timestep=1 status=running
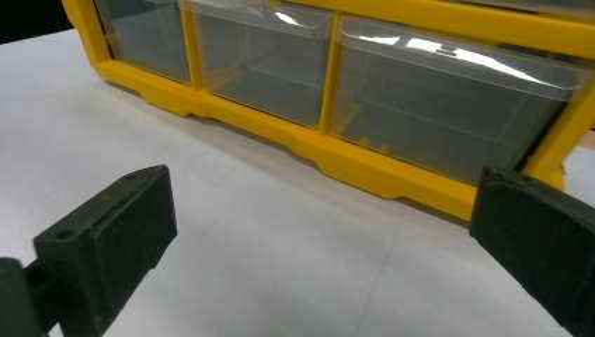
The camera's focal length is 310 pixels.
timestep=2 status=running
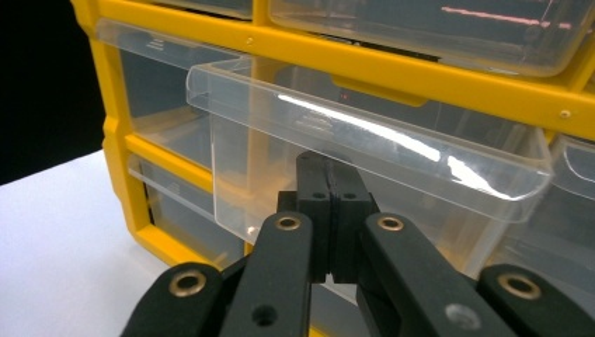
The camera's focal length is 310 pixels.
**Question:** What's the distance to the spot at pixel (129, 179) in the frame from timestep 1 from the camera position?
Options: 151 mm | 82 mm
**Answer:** 82 mm

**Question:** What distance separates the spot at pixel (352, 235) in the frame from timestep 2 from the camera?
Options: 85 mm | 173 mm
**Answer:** 85 mm

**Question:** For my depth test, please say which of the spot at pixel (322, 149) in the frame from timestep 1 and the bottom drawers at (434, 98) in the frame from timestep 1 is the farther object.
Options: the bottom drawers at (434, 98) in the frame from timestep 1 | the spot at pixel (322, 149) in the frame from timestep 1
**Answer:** the spot at pixel (322, 149) in the frame from timestep 1

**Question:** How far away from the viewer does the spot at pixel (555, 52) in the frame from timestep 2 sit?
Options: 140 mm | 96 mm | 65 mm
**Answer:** 96 mm

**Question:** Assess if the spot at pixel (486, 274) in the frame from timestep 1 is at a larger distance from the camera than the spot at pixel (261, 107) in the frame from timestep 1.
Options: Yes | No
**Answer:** No

